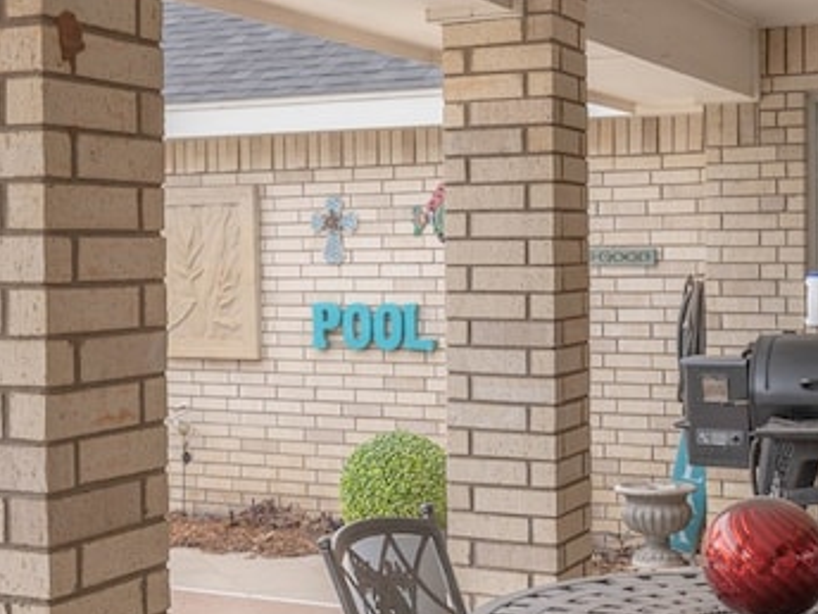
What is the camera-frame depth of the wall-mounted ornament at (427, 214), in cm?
875.8
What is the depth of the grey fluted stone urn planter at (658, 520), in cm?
560.2
